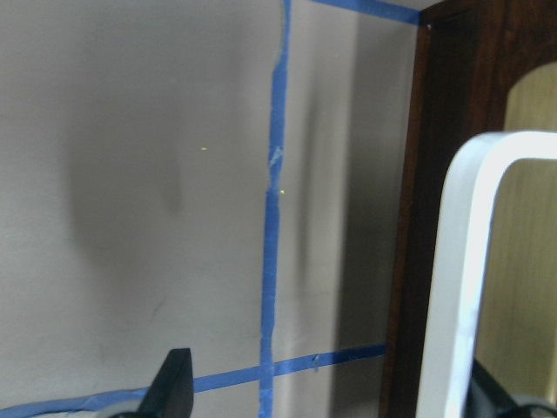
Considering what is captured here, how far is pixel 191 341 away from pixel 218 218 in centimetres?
7.8

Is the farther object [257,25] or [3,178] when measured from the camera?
[257,25]

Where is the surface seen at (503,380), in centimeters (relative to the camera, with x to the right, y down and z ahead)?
(10.0, 7.7, 18.2)

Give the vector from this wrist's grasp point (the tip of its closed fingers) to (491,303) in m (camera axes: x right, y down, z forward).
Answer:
(0.084, -0.015, 0.025)

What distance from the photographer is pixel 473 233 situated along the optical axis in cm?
14.1

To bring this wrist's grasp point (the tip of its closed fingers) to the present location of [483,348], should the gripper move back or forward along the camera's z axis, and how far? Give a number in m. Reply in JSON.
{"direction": "forward", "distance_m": 0.027}

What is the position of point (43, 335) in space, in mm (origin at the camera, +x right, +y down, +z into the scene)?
(-127, 67, 216)

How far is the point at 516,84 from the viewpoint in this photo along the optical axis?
209 millimetres

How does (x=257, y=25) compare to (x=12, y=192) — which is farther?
(x=257, y=25)

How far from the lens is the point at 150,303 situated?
236 mm

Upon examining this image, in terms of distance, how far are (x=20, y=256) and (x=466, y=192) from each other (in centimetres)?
21.1

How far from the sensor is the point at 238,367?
10.42 inches

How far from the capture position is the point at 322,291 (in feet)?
0.925

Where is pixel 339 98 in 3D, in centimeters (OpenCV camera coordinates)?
(3.9, -7.3, 26.5)

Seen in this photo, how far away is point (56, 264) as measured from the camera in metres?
0.213

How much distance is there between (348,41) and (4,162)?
209mm

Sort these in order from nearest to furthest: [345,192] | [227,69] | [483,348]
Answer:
1. [483,348]
2. [227,69]
3. [345,192]

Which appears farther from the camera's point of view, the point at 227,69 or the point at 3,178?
the point at 227,69

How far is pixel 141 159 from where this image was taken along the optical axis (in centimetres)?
22.2

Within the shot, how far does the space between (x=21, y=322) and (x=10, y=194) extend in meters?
0.067

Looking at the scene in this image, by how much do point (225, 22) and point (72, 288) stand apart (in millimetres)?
170

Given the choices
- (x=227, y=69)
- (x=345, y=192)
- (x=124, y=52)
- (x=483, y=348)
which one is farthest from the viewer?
(x=345, y=192)

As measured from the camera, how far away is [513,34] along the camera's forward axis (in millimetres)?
215

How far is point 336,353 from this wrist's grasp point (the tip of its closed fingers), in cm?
14.5

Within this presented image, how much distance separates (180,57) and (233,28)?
0.118 ft

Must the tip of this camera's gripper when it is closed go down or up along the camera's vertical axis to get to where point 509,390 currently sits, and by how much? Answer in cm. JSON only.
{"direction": "down", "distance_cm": 2.3}

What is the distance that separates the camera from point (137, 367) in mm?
238
